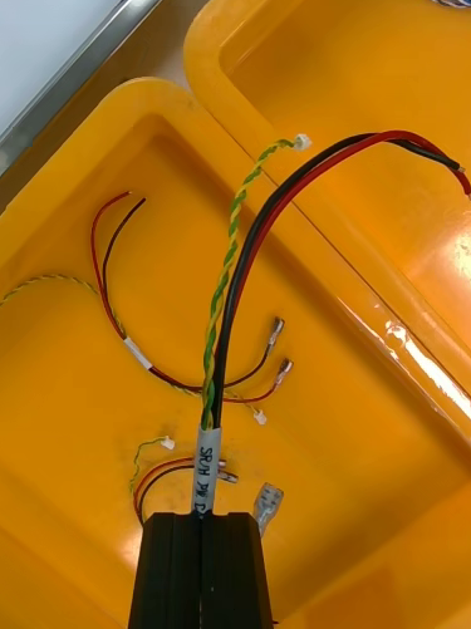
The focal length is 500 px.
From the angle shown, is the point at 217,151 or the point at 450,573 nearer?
the point at 217,151

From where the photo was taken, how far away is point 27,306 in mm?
291

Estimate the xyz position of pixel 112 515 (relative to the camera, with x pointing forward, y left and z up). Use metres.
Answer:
(0.339, 0.084, -0.137)

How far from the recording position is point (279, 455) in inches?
13.09

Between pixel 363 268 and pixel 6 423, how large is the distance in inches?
9.45

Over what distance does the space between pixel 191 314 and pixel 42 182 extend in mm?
121

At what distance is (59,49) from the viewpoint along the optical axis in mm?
250

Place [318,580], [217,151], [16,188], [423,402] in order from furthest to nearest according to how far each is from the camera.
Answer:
[318,580] > [423,402] > [16,188] > [217,151]

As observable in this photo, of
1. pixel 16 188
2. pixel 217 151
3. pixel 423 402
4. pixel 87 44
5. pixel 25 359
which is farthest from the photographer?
pixel 423 402

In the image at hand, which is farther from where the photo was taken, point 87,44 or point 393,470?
point 393,470

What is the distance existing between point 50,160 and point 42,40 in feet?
0.299

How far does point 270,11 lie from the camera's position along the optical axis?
221 mm

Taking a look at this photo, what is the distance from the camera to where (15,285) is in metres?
0.286

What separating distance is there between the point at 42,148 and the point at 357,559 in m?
0.342

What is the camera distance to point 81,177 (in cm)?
21.1

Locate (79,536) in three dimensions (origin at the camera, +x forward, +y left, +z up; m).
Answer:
(0.343, 0.108, -0.154)

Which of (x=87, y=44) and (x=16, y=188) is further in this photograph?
(x=16, y=188)

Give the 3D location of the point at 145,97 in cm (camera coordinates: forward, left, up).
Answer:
(20.3, 3.8, 9.2)

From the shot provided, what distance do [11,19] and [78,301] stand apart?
15.8 centimetres

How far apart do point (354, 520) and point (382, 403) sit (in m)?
0.089

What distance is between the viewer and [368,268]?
9.17 inches

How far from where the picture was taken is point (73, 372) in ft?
1.003

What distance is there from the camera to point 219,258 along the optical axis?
0.291 meters
